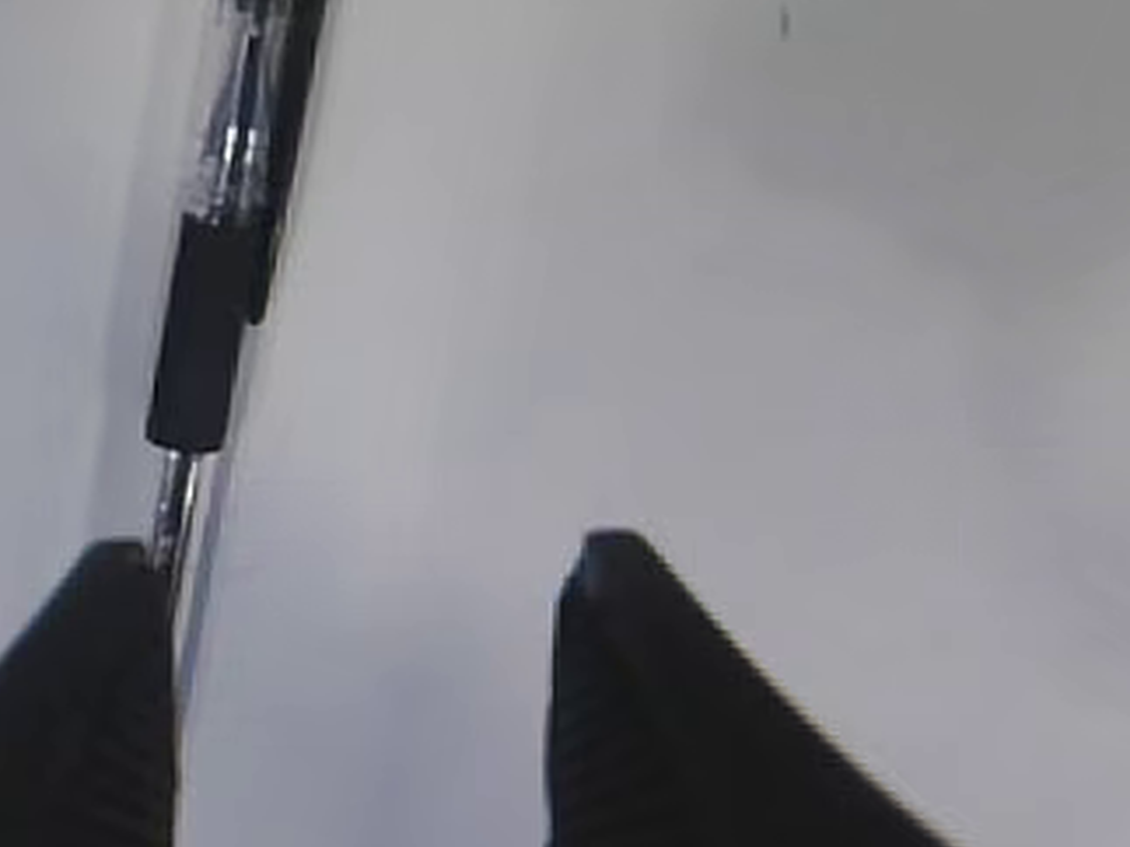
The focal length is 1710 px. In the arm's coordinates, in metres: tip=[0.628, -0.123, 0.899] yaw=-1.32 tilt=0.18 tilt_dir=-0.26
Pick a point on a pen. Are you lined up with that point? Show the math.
Pen: pixel (267, 29)
Going straight down, the gripper lands at: (271, 221)
Error right in the image ≈ 0.000 m
Error up in the image ≈ 0.024 m
Image right, in the arm's axes = (cos(yaw), sin(yaw)) = (cos(-1.32), sin(-1.32)) = (0.248, -0.969)
Image up, in the arm's axes = (-sin(yaw), cos(yaw)) = (0.969, 0.248)
Move = error right × image right + error up × image up = 0.000 × (0.248, -0.969) + 0.024 × (0.969, 0.248) = (0.023, 0.006) m
New position = tip + move = (0.628, -0.123) + (0.023, 0.006) = (0.651, -0.117) m
Length of the move = √(0.023² + 0.006²) = 0.024 m
Lined up (within 0.02 m)? 0.024 ≥ 0.02, so no
